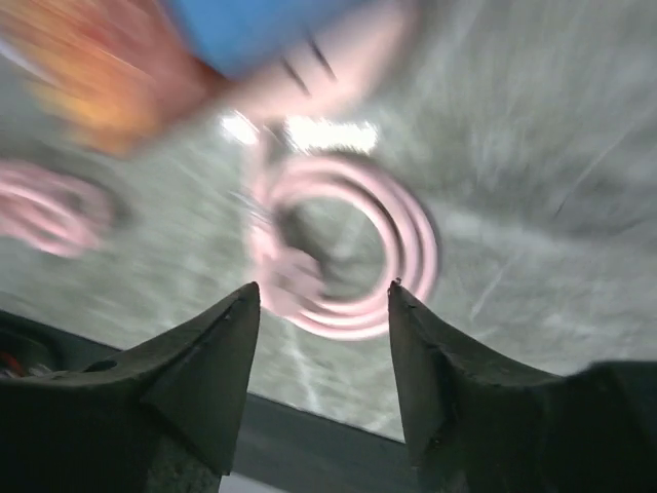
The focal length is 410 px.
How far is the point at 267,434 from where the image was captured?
12.98 inches

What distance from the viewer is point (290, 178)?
211 millimetres

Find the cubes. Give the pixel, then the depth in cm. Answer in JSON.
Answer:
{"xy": [103, 72], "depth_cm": 11.5}

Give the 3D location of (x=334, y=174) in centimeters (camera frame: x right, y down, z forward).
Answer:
(-0.1, -3.5, 20.2)

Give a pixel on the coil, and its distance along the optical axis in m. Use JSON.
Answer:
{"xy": [349, 257], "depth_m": 0.223}

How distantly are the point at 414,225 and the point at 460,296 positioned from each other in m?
0.046

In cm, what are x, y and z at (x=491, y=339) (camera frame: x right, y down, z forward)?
(8.4, 5.1, 21.8)

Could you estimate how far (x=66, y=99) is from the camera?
0.123 m

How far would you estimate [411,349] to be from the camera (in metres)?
0.097

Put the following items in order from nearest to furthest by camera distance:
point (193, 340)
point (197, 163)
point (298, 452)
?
point (193, 340)
point (197, 163)
point (298, 452)

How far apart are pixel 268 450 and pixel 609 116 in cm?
33.3

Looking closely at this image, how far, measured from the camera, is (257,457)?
0.350 metres

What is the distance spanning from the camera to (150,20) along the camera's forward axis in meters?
0.107

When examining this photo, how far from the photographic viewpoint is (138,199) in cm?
25.6

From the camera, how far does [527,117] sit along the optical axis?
0.529 ft

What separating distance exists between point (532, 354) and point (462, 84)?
5.66 inches

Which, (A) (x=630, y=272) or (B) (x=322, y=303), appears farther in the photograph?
(B) (x=322, y=303)

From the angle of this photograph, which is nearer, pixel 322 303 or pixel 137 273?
pixel 322 303

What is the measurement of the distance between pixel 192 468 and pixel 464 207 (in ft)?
0.497
